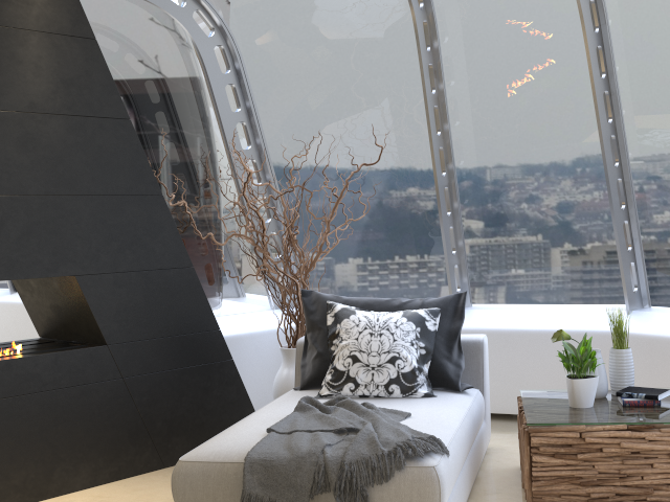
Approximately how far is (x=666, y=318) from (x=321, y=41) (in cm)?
308

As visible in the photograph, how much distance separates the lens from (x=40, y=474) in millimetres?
4961

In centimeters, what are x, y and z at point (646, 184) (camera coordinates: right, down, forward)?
(206, -44, 605)

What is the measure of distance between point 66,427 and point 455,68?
11.3 ft

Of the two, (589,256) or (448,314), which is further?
(589,256)

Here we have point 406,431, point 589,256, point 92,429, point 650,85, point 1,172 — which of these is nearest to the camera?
point 406,431

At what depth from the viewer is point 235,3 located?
6.76m

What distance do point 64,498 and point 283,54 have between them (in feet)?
11.5

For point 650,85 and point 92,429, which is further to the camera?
point 650,85

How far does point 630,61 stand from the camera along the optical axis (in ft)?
19.1

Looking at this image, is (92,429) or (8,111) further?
(92,429)

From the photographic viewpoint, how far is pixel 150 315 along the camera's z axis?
17.9 ft

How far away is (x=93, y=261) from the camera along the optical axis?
5.18 metres

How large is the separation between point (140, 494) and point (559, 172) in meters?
3.43

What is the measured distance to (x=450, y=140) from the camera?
259 inches

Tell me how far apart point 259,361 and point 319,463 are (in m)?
3.07

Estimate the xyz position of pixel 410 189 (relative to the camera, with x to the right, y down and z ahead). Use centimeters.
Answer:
(56, -45, 684)

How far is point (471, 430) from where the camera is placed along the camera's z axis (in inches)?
185

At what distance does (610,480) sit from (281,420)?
1547mm

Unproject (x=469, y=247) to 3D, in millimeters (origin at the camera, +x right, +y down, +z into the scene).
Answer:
(992, -28, 6811)

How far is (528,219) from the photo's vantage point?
21.5 feet

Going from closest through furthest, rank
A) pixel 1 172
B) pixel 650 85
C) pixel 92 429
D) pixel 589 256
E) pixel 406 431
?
pixel 406 431 → pixel 1 172 → pixel 92 429 → pixel 650 85 → pixel 589 256

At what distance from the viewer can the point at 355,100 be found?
267 inches
